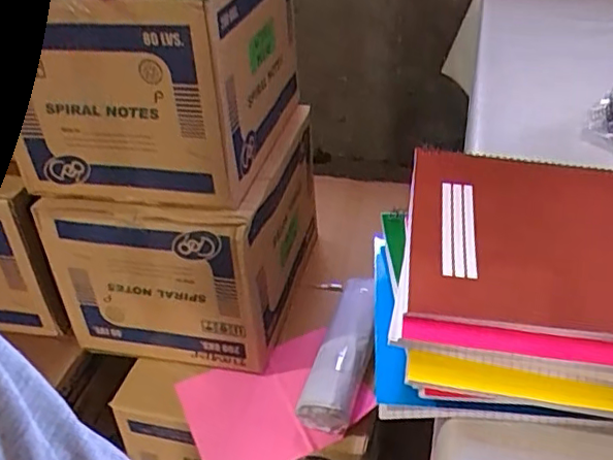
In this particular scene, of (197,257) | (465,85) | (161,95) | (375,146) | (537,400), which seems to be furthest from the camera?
(375,146)

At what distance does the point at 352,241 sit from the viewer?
4.161ft

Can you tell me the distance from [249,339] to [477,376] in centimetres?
57.4

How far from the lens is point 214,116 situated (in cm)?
80.2

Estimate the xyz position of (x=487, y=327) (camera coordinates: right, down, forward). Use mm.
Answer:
(130, 70, 446)

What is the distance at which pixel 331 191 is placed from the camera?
1384mm

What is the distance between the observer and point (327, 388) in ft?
2.99

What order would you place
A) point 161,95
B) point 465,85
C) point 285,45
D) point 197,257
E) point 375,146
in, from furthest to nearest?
point 375,146
point 465,85
point 285,45
point 197,257
point 161,95

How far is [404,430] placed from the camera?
3.716 feet

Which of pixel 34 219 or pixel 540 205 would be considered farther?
pixel 34 219

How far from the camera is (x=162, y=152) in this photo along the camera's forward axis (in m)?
0.83

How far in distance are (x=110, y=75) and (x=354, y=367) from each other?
0.53 metres

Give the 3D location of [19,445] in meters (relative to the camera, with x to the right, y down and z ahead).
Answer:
(-0.119, 0.089, 0.257)

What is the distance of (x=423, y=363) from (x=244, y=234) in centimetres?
46.3

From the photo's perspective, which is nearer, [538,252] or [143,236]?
[538,252]

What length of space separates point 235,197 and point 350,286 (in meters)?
0.29

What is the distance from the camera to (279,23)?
1.00m

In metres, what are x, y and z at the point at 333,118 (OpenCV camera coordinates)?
(0.076, -0.310, 1.721)

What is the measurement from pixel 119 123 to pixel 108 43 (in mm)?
107

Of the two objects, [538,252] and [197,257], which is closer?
[538,252]

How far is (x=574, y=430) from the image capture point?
16.79 inches

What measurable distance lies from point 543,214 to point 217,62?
0.42m

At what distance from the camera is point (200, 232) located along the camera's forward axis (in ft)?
2.84
